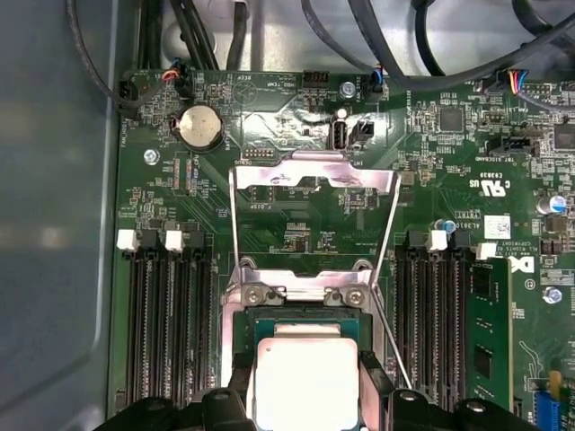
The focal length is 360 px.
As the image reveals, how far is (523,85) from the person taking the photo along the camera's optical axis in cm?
17.8

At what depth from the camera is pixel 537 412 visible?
0.547 feet

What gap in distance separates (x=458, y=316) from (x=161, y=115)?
0.560 ft

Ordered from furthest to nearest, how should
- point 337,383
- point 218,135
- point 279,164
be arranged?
point 218,135
point 337,383
point 279,164

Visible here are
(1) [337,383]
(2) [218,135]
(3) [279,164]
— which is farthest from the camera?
(2) [218,135]

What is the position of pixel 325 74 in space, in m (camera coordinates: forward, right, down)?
(0.171, 0.019, -0.070)

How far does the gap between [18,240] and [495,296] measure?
0.575 ft

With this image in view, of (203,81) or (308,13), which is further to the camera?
(203,81)

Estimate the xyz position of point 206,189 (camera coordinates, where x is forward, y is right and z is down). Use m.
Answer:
(0.171, -0.038, -0.014)

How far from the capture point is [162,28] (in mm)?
192

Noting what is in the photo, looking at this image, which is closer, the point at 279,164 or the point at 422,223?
the point at 279,164

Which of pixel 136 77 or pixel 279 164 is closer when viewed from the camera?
pixel 279 164

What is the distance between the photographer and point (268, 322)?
0.501 feet

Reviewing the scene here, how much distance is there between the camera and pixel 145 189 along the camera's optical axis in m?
0.17

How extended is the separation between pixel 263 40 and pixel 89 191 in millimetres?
117

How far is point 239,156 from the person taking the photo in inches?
6.78

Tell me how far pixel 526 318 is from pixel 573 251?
4.0 centimetres

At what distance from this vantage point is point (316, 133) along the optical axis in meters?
0.17

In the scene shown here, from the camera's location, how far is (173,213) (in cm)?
17.0

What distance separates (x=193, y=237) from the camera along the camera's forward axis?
0.511ft

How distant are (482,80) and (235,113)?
0.408 ft

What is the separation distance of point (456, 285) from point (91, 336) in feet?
0.55

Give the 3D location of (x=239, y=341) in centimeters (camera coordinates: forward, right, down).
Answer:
(16.5, -2.1, 5.7)
